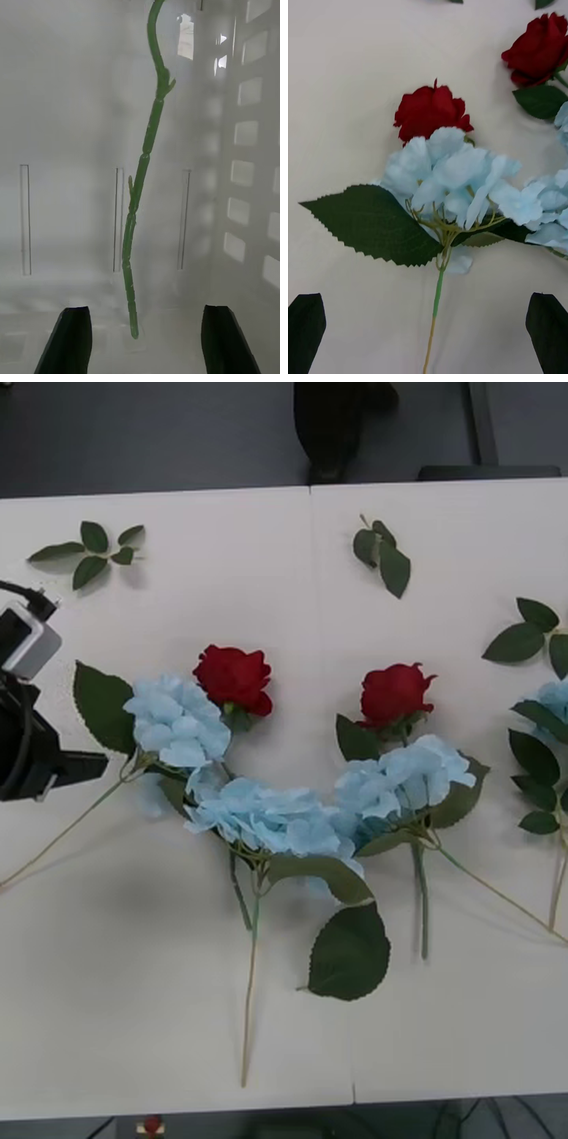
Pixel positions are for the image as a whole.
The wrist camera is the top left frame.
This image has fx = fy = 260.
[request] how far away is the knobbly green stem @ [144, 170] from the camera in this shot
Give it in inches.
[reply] 7.2 inches
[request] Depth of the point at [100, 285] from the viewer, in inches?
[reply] 7.5 inches
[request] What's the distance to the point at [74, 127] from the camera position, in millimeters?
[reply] 168 millimeters
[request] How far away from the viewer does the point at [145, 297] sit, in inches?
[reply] 7.7 inches
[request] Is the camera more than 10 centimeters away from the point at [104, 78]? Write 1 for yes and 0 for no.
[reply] 1
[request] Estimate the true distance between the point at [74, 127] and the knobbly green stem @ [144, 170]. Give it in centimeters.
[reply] 5.4 centimeters
